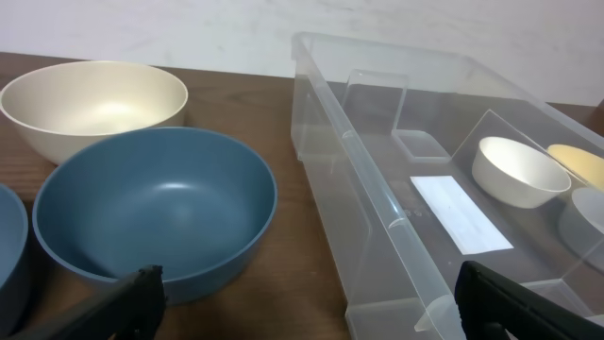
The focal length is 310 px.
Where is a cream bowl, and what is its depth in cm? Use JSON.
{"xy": [74, 103], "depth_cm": 36.9}
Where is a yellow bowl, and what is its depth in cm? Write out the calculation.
Position in the image: (583, 163)
Opposite edges: (574, 171), (587, 152)
Span in the image = √((587 - 574)² + (171 - 152)²) = 23 px
True span ≈ 2.1 cm
Distance = focal length × true span / span in the image = 310 × 2.1 / 23 = 28.3 cm
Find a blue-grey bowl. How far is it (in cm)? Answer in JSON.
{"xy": [160, 198], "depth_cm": 30.2}
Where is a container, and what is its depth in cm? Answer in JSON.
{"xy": [399, 107], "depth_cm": 46.5}
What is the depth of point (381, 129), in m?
0.482
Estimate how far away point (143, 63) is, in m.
0.541
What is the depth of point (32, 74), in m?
0.326
